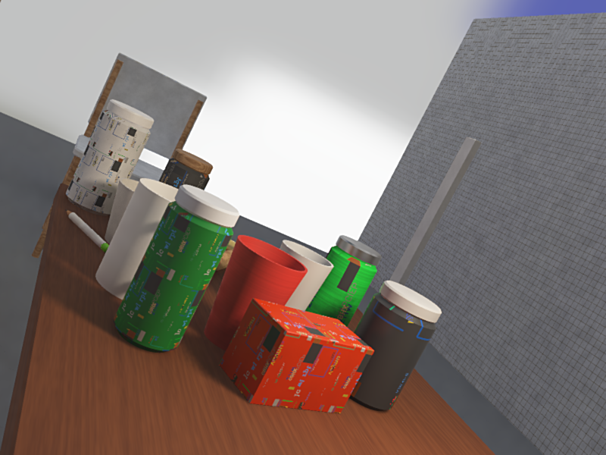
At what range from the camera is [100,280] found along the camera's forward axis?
25.37 inches

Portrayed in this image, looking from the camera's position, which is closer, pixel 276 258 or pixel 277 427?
pixel 277 427

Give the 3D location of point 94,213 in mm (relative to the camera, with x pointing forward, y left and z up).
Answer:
(873, 289, 19)

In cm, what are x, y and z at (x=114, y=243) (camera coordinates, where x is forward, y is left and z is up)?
(64.3, 19.2, -1.6)

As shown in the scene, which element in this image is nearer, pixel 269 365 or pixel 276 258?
pixel 269 365

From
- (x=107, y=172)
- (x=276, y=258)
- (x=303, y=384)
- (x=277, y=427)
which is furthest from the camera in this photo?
(x=107, y=172)

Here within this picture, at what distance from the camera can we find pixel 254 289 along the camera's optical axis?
0.619 meters

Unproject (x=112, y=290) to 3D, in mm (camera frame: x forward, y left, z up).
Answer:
(634, 192, -63)

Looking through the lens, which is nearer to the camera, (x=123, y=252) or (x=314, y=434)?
(x=314, y=434)

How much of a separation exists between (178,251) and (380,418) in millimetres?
295

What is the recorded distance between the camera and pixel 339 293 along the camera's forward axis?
782mm

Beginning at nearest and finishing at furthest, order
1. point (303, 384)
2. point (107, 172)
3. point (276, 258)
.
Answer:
1. point (303, 384)
2. point (276, 258)
3. point (107, 172)

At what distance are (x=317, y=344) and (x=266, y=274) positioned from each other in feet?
0.295

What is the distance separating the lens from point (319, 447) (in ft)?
1.763

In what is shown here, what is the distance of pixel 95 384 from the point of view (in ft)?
1.506

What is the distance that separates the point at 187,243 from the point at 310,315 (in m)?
0.159

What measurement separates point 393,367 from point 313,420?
123 millimetres

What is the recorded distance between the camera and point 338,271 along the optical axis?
0.781 metres

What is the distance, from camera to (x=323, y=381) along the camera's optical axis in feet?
1.944

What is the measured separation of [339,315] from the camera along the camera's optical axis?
788mm

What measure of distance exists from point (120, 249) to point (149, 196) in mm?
62

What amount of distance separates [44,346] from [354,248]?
40.3 cm

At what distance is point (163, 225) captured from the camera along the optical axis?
1.768 ft
